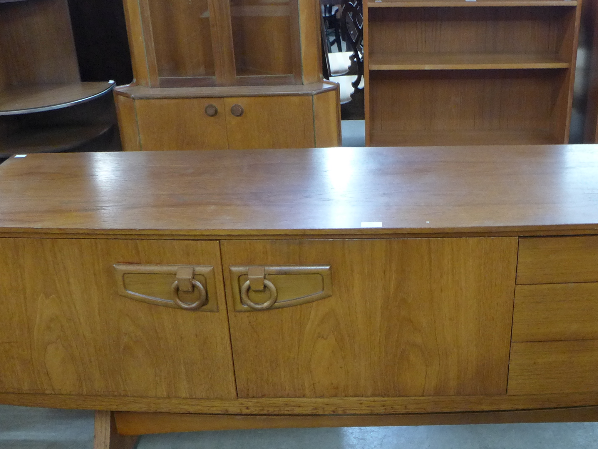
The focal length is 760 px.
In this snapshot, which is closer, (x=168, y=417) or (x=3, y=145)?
(x=168, y=417)

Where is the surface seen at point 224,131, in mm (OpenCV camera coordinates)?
(-266, -340, 2892)

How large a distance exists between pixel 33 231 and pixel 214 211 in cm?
35

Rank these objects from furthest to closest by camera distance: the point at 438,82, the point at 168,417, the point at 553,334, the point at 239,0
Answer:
the point at 438,82 → the point at 239,0 → the point at 168,417 → the point at 553,334

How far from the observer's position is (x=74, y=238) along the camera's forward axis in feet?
5.09

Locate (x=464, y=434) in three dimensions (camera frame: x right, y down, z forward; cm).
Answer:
(44, 56, 196)

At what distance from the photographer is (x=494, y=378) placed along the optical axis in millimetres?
1578

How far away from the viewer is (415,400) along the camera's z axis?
161 centimetres

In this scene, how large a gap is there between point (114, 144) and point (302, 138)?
1.26m

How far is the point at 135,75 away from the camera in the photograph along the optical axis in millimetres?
2958

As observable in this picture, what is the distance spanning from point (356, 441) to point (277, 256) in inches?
27.7

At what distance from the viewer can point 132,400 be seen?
1.71 metres

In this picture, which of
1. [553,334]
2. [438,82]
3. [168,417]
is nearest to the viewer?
[553,334]

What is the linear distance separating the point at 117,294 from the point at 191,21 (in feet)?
5.06

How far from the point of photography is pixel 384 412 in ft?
5.41

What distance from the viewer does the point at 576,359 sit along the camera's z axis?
1.55 m

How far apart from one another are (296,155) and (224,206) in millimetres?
392

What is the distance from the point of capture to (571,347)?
5.05ft

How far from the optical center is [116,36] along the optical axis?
3.98m

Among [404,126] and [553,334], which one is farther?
[404,126]

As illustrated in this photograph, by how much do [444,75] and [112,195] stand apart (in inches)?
82.6

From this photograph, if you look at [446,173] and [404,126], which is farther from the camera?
[404,126]

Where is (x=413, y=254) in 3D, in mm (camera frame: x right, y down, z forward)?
(226, 59, 1480)
